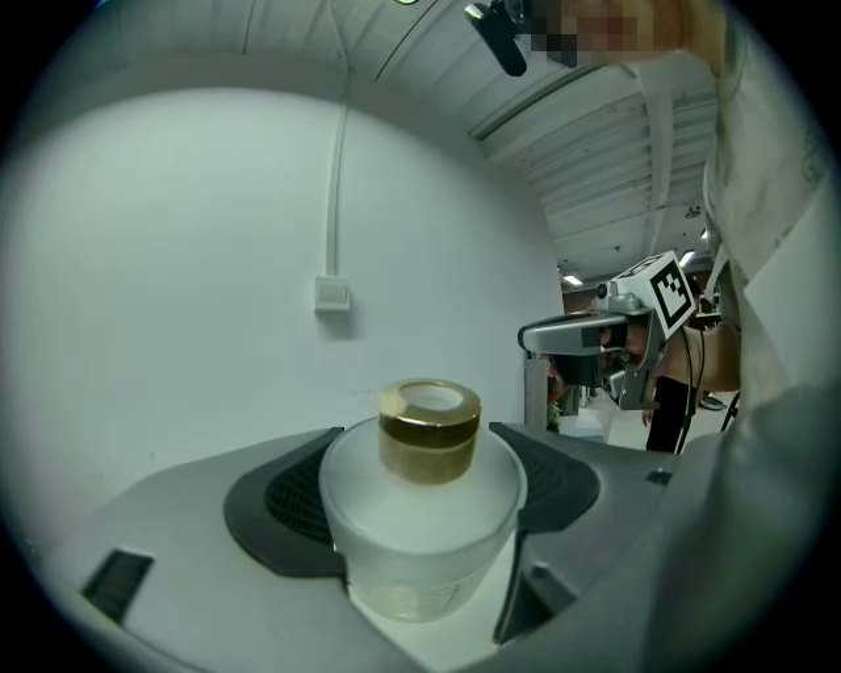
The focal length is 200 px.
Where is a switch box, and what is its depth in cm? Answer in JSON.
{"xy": [331, 293], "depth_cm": 43.7}
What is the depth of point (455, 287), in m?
0.735
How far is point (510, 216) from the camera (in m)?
1.087
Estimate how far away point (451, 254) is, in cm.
73.5
